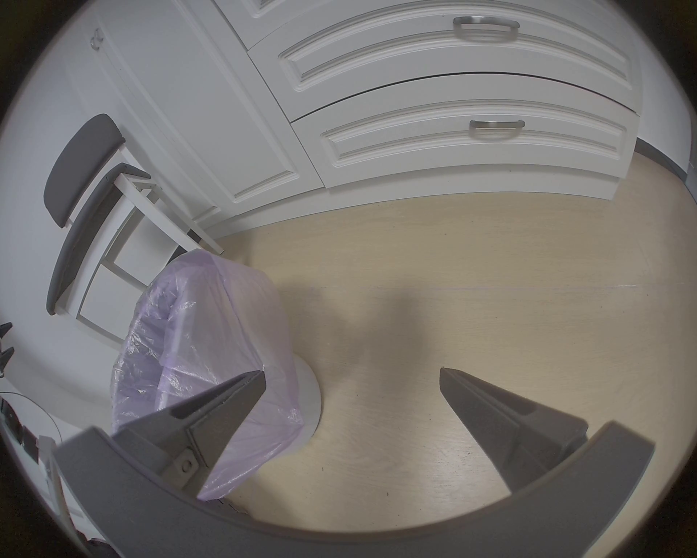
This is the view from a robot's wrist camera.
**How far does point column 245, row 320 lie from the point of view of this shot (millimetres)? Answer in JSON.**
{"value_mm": 133}

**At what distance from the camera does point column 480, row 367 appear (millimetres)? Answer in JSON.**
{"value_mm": 211}

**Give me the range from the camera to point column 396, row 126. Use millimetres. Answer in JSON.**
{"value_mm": 293}

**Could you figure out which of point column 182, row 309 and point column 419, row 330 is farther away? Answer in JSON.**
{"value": "point column 419, row 330"}

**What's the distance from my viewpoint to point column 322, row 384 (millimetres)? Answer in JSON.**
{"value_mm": 285}

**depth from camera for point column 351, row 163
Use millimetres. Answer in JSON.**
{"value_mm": 385}

